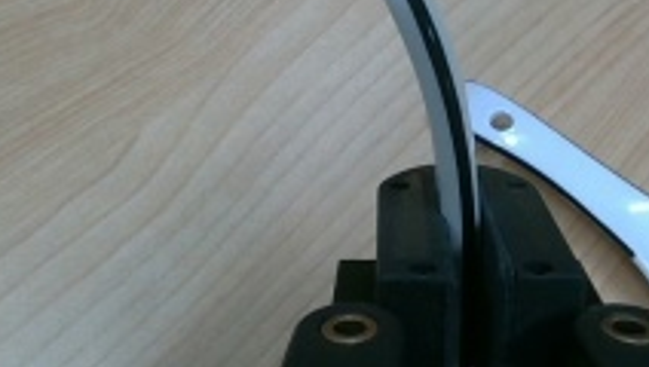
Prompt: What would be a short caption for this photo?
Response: Black gripper above a wood-grain surface

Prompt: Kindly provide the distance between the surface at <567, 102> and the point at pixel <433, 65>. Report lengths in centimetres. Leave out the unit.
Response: 11.6

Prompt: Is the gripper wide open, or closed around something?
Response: Closed around a thin curved item

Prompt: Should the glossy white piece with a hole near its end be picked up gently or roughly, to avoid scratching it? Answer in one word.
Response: Gently

